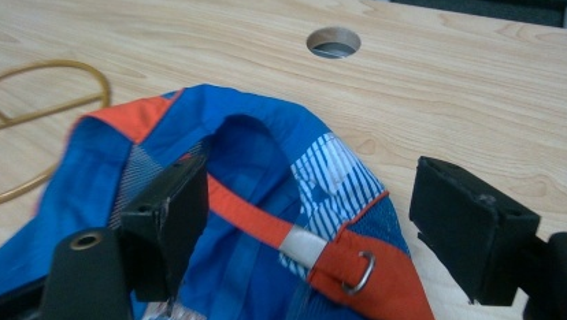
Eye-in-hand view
Of the point at (291,70) and the orange back strap at pixel (251,216), the one sitting further away is the point at (291,70).
Of the pair the point at (555,123) and the point at (408,54), the one farther out is the point at (408,54).
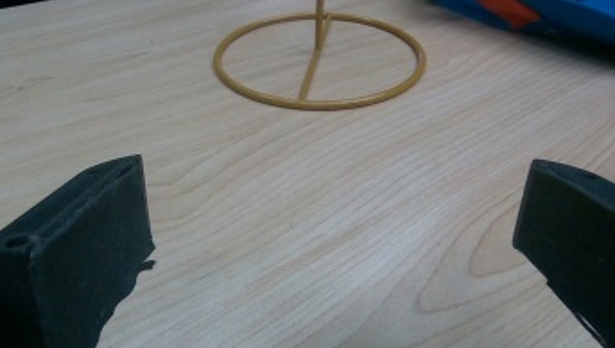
Of the point at (207,101) and the point at (268,162), the one sitting further away is the point at (207,101).
Of the pair the point at (147,58) and the point at (606,223), the one farther out is the point at (147,58).
